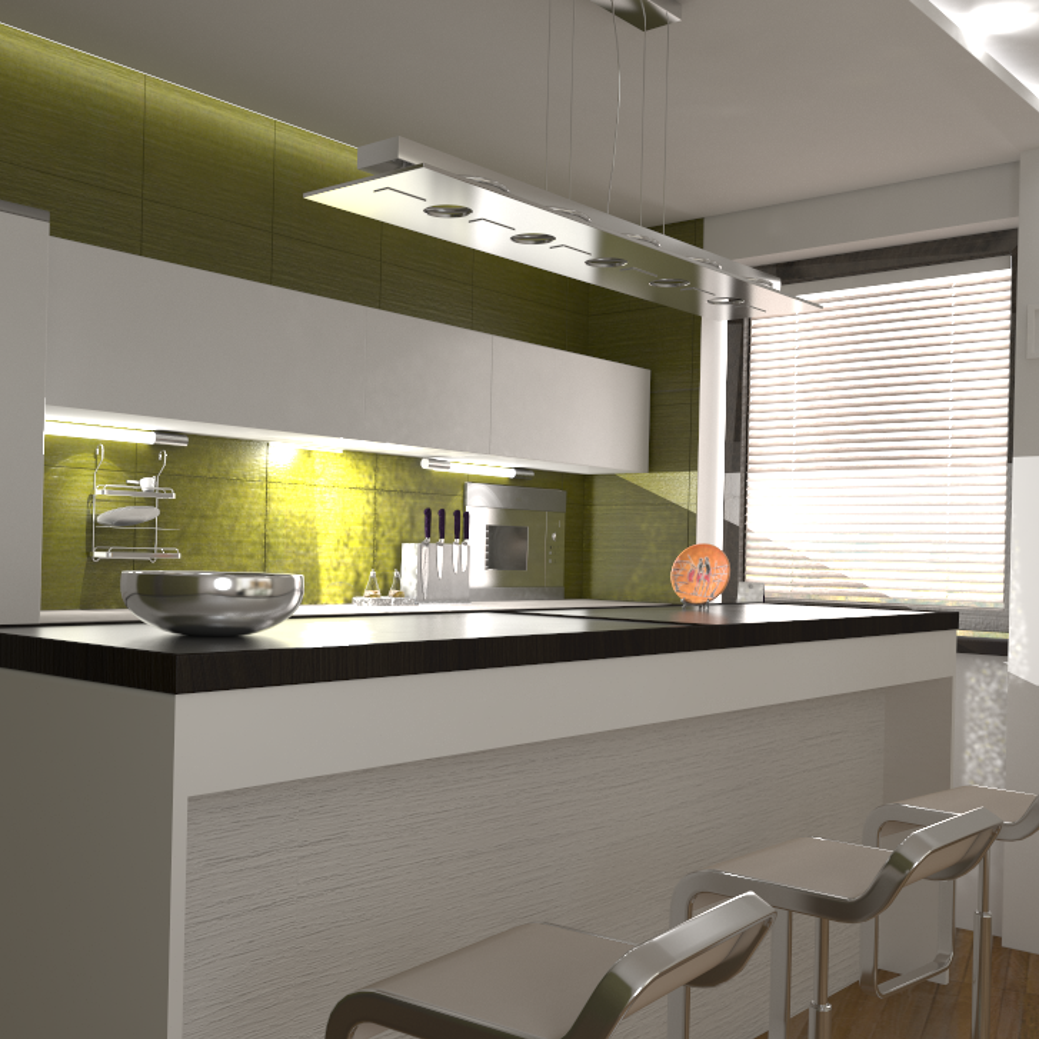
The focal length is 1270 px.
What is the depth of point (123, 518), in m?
3.686
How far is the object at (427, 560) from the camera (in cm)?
457.7
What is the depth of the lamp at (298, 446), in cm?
434.4
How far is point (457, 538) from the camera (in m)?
4.694
